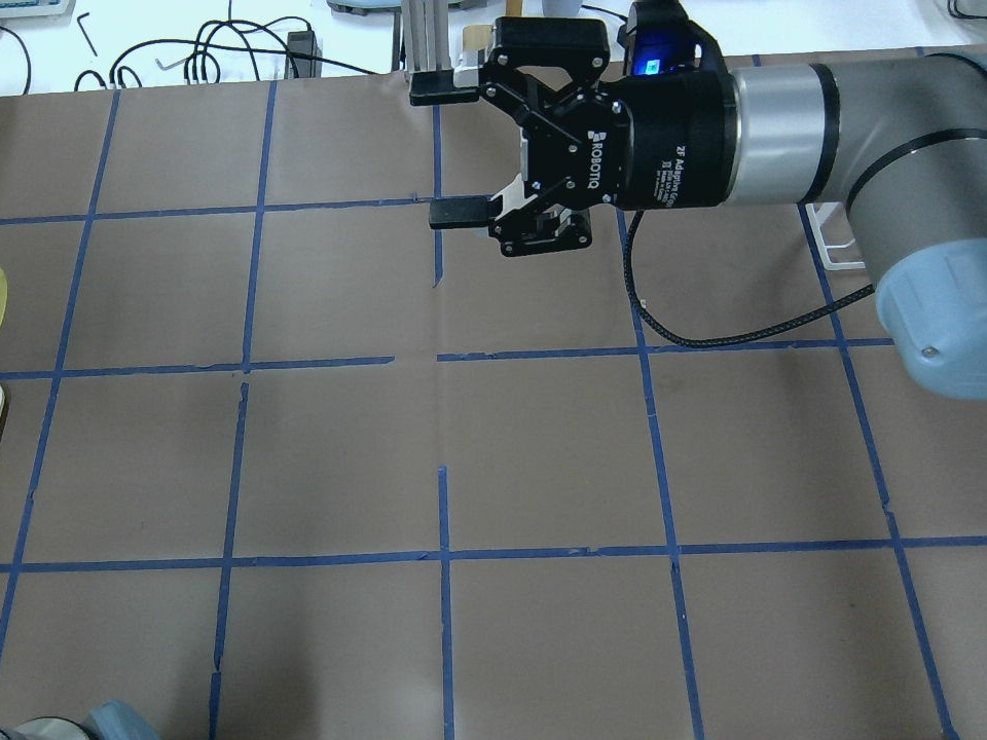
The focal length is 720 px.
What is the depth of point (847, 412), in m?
0.831
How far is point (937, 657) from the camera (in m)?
0.718
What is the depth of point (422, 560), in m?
0.782
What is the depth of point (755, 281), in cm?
90.3
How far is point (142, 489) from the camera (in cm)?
83.3
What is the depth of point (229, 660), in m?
0.751
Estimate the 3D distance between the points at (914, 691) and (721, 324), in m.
0.429
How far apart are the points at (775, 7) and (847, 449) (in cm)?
81.3
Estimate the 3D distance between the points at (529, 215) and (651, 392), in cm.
47.4
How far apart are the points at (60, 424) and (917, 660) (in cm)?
97.4
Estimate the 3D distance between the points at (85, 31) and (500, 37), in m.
1.191
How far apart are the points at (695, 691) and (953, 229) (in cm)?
55.7
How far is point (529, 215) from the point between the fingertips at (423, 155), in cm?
7.5
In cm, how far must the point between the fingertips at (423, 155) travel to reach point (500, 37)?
8.8
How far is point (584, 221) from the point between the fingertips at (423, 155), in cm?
11.2
